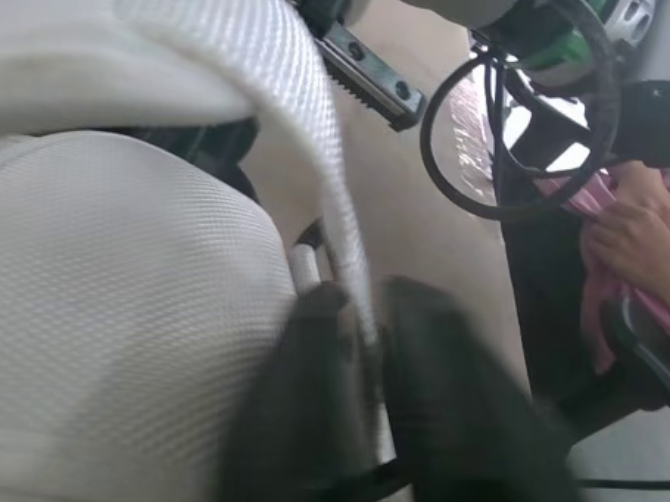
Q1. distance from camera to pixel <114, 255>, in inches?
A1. I'd say 3.5 inches.

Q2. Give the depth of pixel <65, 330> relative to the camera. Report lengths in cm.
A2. Its depth is about 7.6 centimetres.

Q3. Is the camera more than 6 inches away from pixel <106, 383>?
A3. nope

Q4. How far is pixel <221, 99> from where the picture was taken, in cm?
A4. I'd estimate 6.7 centimetres.

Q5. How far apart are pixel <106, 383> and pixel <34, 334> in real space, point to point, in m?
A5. roughly 0.012 metres

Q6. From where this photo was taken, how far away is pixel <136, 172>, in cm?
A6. It's roughly 11.1 centimetres from the lens.

